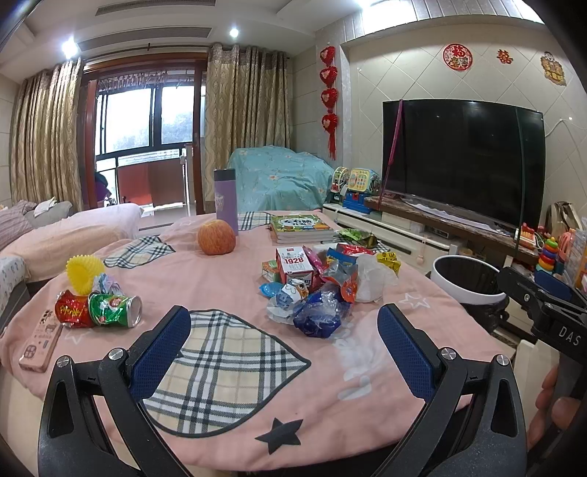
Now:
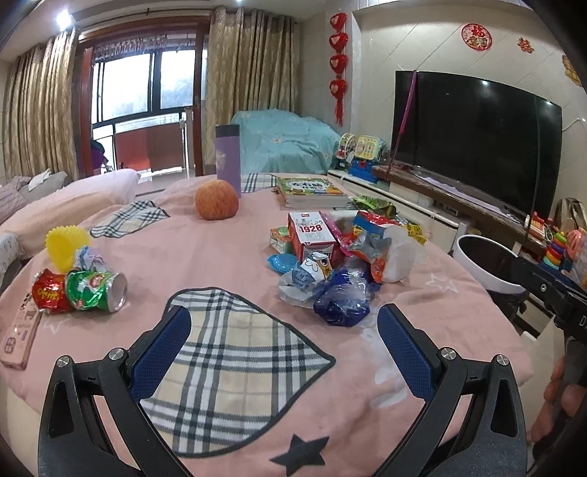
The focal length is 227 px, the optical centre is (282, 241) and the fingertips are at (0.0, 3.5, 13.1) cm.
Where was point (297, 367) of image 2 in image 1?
[279, 367]
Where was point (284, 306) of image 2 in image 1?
[272, 323]
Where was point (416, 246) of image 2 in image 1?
[386, 270]
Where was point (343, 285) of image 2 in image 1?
[316, 303]
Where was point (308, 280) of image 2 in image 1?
[288, 300]
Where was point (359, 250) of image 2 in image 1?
[332, 276]
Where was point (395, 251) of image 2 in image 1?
[366, 276]
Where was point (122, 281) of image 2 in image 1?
[138, 303]
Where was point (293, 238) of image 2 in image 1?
[280, 269]
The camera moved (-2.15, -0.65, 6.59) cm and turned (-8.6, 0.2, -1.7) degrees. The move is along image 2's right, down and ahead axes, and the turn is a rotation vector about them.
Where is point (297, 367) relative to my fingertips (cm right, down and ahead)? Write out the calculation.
In image 1: (279, 367)
Lens distortion: too large to triangulate
Estimated depth ≈ 18.5 cm
Right of the camera ≈ 1.4 cm
Down from the camera ≈ 11.5 cm
From the fingertips = (right, down, depth) - fingertips = (1.4, 11.5, 18.5) - (0.0, 3.5, 13.1) = (1.4, 8.0, 5.4) cm
Is that point where the fingertips would close? no
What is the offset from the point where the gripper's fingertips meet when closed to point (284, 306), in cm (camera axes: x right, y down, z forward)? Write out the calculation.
In image 1: (272, 323)
Lens distortion: too large to triangulate
Estimated depth ≈ 25.5 cm
Right of the camera ≈ 0.3 cm
Down from the camera ≈ 7.5 cm
From the fingertips = (right, down, depth) - fingertips = (0.3, 7.5, 25.5) - (0.0, 3.5, 13.1) = (0.3, 4.0, 12.4) cm
Is that point where the fingertips would close? no
